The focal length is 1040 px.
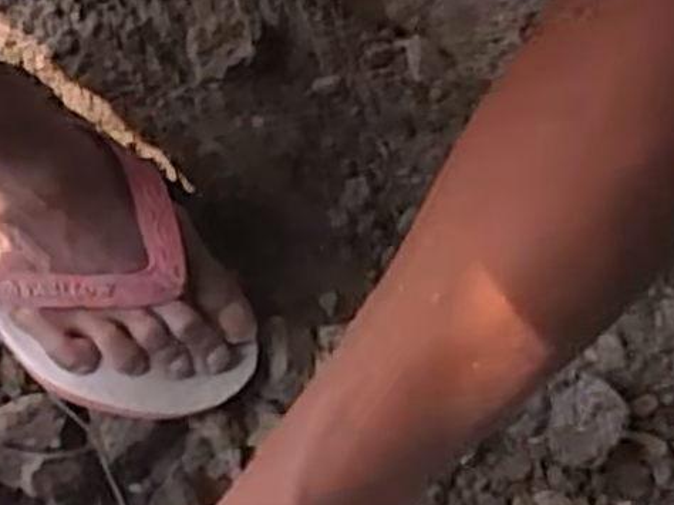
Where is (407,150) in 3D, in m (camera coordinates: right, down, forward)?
(0.042, -0.060, 0.611)

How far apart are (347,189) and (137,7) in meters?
0.161

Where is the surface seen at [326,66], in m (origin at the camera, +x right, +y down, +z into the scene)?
(-0.006, -0.109, 0.613)

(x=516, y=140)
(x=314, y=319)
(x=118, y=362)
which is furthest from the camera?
(x=314, y=319)

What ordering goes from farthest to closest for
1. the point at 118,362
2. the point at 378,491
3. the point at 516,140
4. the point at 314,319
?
the point at 314,319
the point at 118,362
the point at 378,491
the point at 516,140

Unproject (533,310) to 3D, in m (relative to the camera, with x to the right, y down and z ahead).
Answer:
(0.047, 0.014, 0.250)

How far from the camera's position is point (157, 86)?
1.937 ft

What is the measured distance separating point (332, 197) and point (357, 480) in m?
0.330

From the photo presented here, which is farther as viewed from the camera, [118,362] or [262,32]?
[262,32]

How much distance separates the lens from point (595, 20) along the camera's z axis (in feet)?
0.759

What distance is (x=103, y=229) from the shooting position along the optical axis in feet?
1.613

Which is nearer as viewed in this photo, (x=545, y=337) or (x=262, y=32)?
(x=545, y=337)

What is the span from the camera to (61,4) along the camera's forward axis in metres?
0.584

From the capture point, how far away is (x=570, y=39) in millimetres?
235

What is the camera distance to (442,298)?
256 mm

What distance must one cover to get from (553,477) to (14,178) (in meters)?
0.335

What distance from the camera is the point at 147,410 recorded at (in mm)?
507

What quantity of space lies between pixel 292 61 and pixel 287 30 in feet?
0.062

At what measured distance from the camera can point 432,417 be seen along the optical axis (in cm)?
27.1

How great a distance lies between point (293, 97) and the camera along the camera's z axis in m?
0.609

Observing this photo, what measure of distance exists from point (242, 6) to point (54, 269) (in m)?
0.200

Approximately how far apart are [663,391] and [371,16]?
0.282 metres

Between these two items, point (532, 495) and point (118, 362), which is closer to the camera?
point (118, 362)
